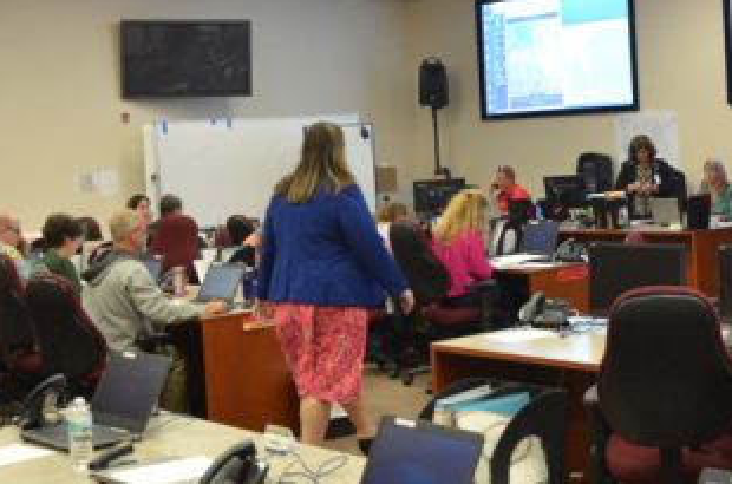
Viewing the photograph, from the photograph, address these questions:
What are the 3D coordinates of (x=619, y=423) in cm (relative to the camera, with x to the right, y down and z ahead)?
(84, 60, 439)

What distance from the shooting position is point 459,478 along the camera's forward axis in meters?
2.90

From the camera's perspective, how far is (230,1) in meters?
15.1

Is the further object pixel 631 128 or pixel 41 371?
pixel 631 128

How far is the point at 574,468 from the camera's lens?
18.8 ft

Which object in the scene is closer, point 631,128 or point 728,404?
point 728,404

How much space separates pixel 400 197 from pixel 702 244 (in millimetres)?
6862

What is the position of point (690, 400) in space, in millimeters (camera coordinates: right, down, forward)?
(1041, 507, 4242)

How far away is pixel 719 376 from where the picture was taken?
422cm

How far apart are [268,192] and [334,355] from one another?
950 cm

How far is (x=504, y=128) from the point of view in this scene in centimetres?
1557

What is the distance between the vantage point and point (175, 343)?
702 cm

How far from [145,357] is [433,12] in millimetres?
12691

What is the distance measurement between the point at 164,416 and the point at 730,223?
7359 mm

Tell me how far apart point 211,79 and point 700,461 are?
1102 centimetres

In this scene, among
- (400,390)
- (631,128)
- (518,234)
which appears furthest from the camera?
(631,128)

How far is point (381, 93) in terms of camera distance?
54.2 feet

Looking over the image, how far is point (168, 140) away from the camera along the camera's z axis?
14367 millimetres

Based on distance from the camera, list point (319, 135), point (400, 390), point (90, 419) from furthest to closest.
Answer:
point (400, 390), point (319, 135), point (90, 419)

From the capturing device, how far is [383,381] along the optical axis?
886cm

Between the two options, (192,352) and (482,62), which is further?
(482,62)

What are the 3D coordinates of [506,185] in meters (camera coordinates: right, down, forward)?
(1.30, -0.52, 12.22)

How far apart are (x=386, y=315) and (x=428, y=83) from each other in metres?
7.26
